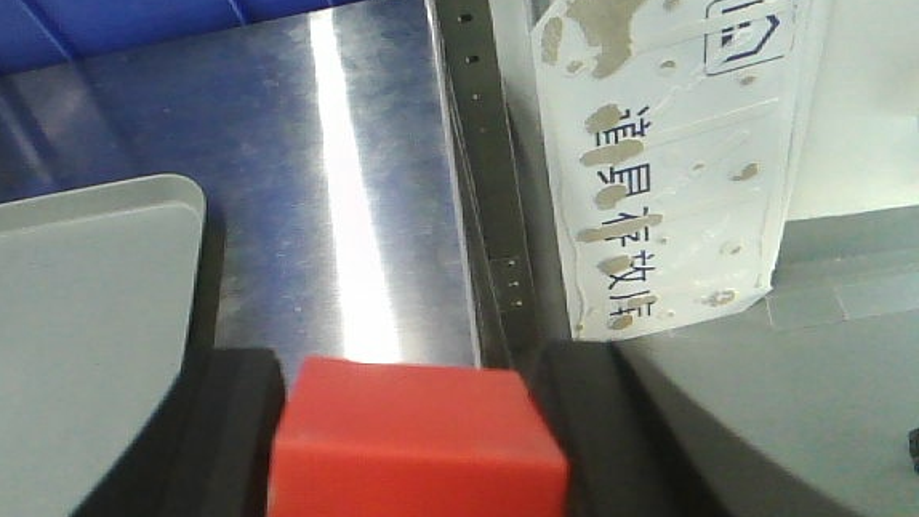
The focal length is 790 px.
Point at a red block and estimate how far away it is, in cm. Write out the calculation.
Location: (418, 477)
Edges: (271, 476), (565, 476)
Size in pixels = 565 − 271 = 294 px
Actual size ≈ 3.2 cm
Distance from the camera = focal length × actual size ÷ size in pixels = 790 × 3.2 ÷ 294 = 8.6 cm
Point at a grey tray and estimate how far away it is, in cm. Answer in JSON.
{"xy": [42, 309], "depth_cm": 42.4}
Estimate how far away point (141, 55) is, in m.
0.575
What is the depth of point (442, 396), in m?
0.105
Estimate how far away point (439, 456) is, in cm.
8.8
